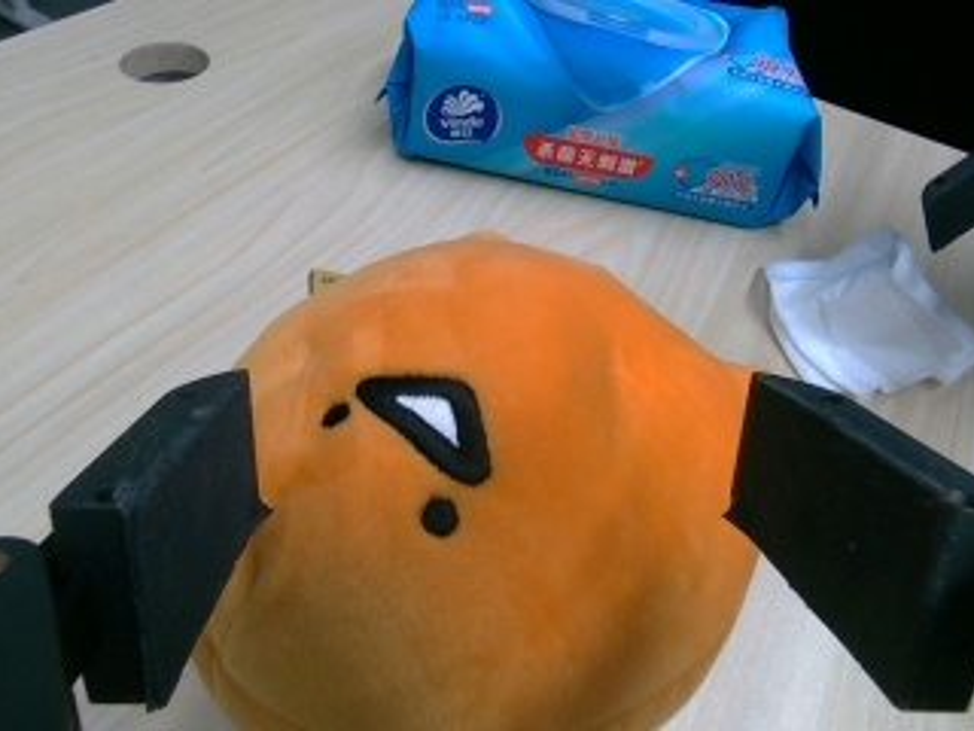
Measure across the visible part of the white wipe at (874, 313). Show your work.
Actual size: about 6.5 cm
Edges: (853, 244), (897, 387)
Size in pixels = sqrt((897 - 853)^2 + (387 - 244)^2) = 150 px
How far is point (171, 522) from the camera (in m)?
0.068
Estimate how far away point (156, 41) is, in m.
0.395
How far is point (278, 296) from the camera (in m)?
0.270
